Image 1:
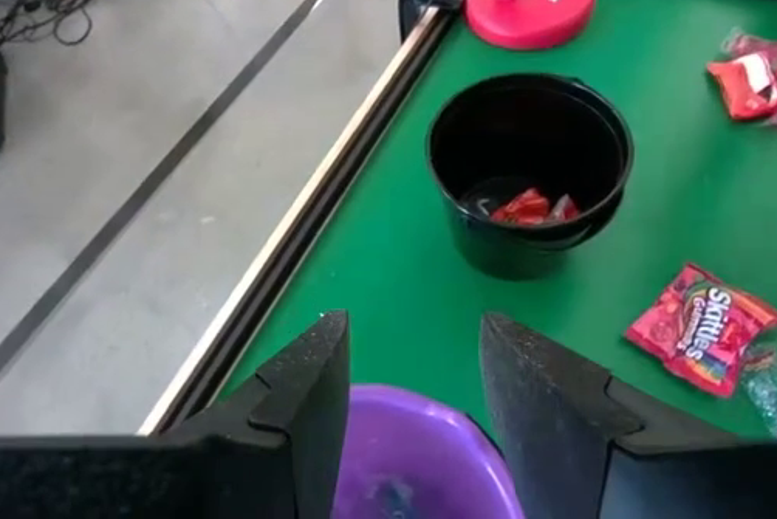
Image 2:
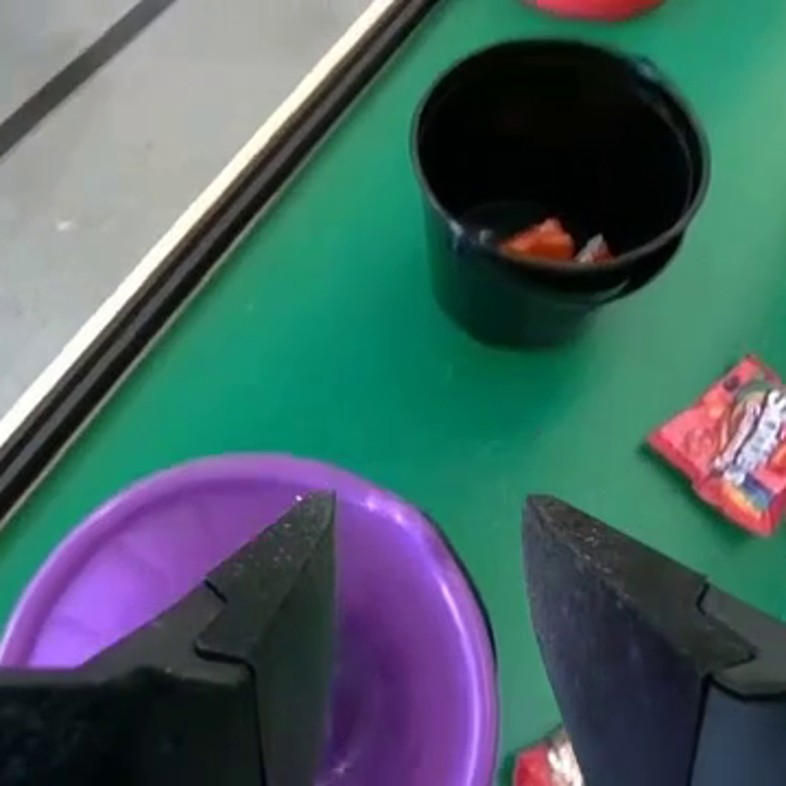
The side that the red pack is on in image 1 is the right.
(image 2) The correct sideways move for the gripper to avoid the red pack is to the left.
